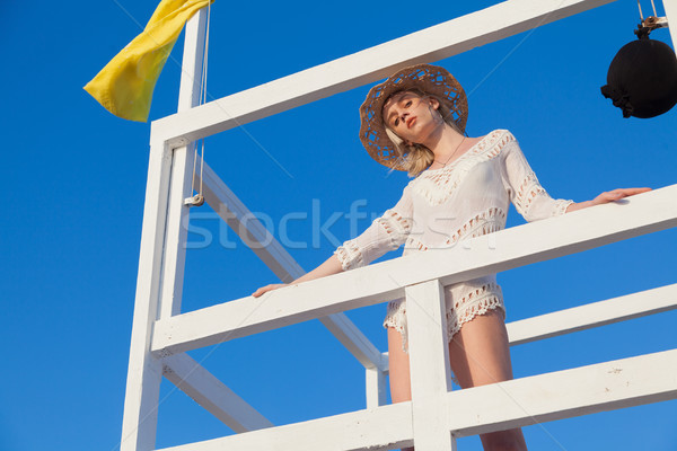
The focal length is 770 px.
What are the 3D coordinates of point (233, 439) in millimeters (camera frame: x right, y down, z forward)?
(-273, 553, 1998)

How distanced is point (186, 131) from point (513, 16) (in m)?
1.21

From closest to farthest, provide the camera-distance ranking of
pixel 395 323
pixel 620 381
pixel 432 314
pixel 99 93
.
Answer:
pixel 620 381
pixel 432 314
pixel 395 323
pixel 99 93

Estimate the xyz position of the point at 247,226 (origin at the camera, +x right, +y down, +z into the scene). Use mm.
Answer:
(-393, 2, 3338)

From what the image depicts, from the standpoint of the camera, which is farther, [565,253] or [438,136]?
[438,136]

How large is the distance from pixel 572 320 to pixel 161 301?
2052mm

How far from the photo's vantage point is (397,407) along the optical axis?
188 cm

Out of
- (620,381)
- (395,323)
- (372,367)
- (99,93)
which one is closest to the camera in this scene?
(620,381)

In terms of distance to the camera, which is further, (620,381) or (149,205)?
(149,205)

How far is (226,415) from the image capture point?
106 inches

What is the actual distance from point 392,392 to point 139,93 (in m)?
1.77

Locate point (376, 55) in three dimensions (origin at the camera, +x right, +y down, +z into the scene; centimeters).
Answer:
(13, -57, 260)

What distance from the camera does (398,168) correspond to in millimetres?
3006

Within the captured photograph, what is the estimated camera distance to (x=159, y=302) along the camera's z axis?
2566 millimetres

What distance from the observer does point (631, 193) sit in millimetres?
1911

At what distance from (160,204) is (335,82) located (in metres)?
0.75

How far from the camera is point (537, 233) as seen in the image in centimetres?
196

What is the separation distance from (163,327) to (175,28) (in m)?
1.47

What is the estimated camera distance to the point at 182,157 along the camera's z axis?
2.85m

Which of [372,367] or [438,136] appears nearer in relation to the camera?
[438,136]

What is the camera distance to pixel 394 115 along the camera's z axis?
2.90 m

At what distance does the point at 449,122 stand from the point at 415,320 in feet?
3.89

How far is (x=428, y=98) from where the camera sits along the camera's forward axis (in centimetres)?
293
